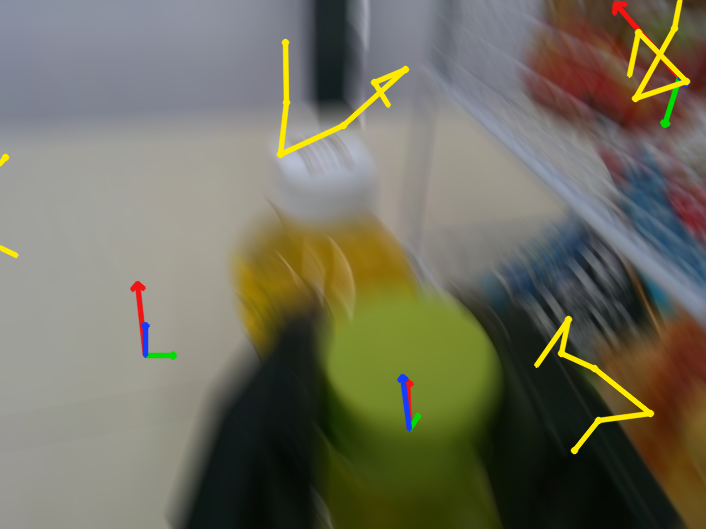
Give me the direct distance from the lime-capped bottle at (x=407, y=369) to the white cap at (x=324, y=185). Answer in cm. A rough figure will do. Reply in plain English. It comes to 6 centimeters.
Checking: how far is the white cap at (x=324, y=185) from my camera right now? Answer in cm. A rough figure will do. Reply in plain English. I'd estimate 12 centimeters.
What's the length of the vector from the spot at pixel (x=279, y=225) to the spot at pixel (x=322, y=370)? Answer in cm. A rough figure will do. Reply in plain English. Estimated: 8 centimeters.
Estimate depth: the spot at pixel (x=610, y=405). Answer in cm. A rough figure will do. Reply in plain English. It's roughly 16 centimeters from the lens.
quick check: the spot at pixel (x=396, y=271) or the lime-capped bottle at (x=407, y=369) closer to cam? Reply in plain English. the lime-capped bottle at (x=407, y=369)
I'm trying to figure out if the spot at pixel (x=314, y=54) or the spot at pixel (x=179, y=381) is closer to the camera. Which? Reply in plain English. The spot at pixel (x=179, y=381), it seems.
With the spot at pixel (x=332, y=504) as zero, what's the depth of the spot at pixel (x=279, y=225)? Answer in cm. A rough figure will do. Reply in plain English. Something like 6 centimeters.
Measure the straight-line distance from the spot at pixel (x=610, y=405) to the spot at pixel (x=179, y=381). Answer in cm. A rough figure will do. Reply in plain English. Looks like 21 centimeters.
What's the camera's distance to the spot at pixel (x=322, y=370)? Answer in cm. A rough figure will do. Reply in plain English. It's roughly 7 centimeters from the lens.
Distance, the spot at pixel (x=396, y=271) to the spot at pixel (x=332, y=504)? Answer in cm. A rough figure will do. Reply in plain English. Looks like 7 centimeters.
